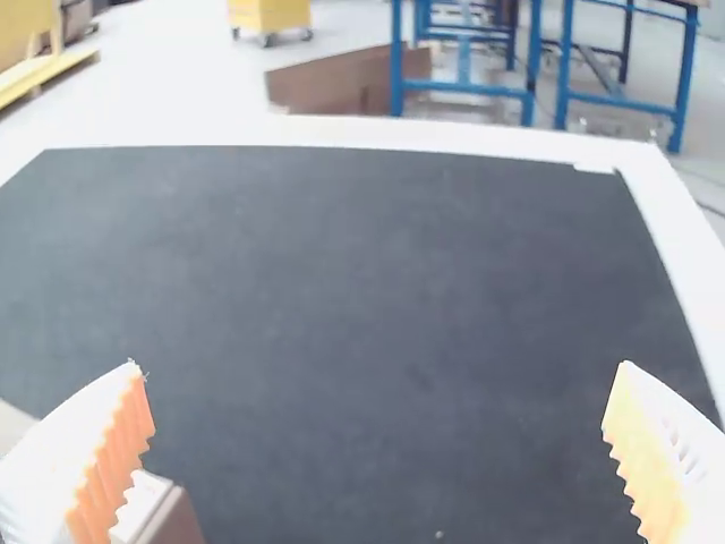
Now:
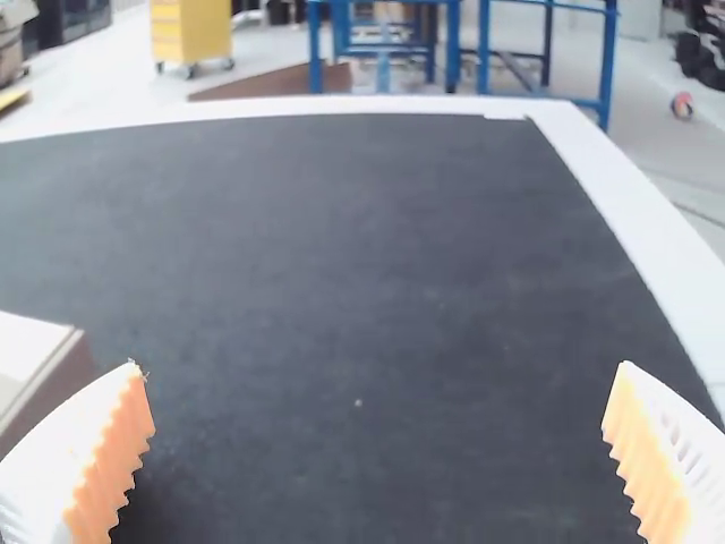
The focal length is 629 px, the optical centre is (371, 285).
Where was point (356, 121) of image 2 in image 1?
[443, 163]
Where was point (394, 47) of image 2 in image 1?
[475, 30]
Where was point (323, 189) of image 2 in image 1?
[409, 259]
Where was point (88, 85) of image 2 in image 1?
[161, 47]
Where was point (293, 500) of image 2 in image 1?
out of view
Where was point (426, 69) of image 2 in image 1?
[506, 56]
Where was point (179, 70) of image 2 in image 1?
[256, 38]
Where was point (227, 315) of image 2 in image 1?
[309, 421]
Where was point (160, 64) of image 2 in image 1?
[236, 29]
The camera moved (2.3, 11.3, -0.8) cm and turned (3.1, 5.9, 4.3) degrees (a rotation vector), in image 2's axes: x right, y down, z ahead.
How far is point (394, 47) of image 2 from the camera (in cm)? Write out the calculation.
In image 1: (475, 30)
Lens distortion: too large to triangulate
Depth ≈ 490.9 cm
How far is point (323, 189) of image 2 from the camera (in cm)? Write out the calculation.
In image 1: (409, 259)
Lens distortion: small
Without the rotation = (409, 259) rotated by (-3.1, -5.9, -4.3) degrees = (343, 293)
Disparity in y = 293 - 189 = 104 px
Pixels from centre = 293 - 285 = 8 px
Depth = (focal length × move down - pixels from centre × move ahead) / disparity = (629 × 11.3 - 8 × (-0.8)) / 104 = (7107.7 - (-6.4)) / 104 = 7114.1 / 104 = 68.4 cm
